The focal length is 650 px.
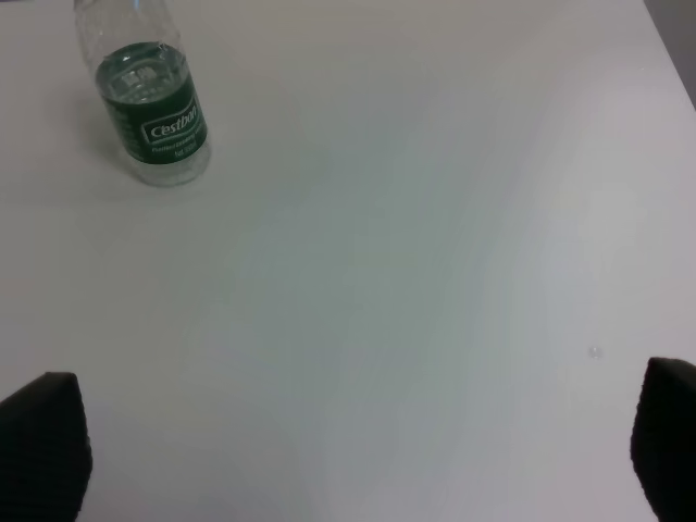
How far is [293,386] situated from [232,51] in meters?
0.32

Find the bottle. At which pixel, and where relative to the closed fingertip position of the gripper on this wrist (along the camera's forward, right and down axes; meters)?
[148, 107], offset (0.287, -0.126, -0.128)

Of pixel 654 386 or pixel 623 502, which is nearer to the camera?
pixel 654 386

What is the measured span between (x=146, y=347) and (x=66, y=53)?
1.019 ft

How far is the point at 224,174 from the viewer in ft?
1.57

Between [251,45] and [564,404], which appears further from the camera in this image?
[251,45]

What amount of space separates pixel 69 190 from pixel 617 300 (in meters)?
0.38

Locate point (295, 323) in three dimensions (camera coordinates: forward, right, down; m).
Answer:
(0.403, -0.031, 0.036)

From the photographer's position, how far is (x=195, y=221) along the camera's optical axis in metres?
0.45

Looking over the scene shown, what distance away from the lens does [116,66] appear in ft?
1.28

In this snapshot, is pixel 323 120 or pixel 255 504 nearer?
pixel 255 504

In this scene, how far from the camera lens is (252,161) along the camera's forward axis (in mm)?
485

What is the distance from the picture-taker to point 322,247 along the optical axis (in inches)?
17.28

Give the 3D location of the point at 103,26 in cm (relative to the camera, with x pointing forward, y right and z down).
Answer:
(38.3, -14.0, -13.8)

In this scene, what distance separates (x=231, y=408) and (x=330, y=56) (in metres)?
0.33

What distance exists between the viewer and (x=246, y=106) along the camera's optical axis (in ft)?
1.72

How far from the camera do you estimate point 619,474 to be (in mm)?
347

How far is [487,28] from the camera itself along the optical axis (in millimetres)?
583
